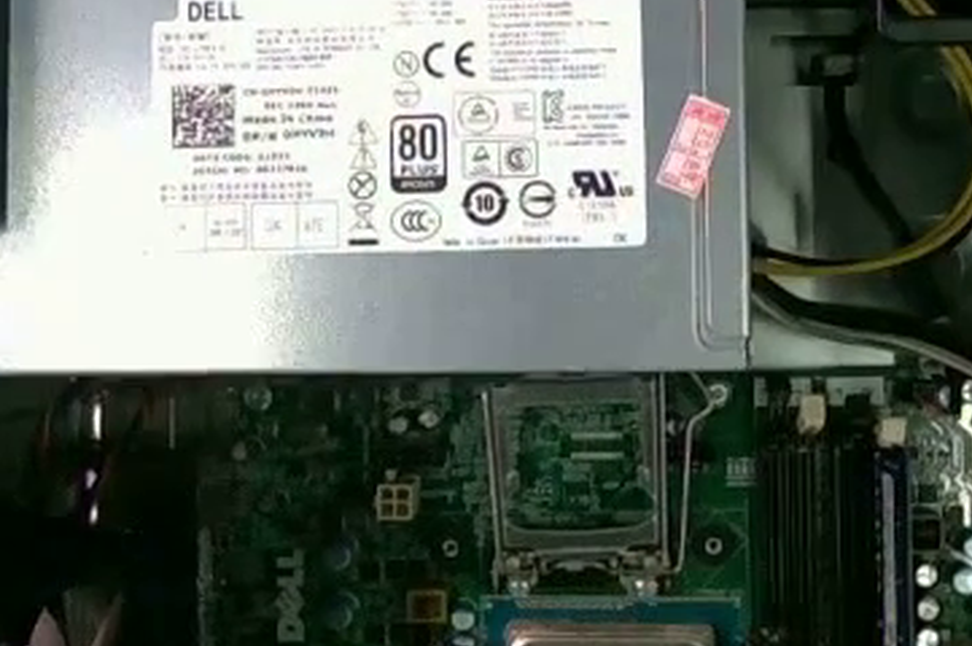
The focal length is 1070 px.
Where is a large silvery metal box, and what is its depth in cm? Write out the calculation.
Pixel: (273, 170)
Edges: (8, 118), (740, 115)
Size in the image = √((740 − 8)² + (118 − 115)²) = 732 px
Actual size ≈ 11.6 cm
Distance = focal length × actual size ÷ size in the image = 1070 × 11.6 ÷ 732 = 17.0 cm
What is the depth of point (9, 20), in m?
0.169
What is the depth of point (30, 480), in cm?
22.8
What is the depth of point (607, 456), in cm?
30.7
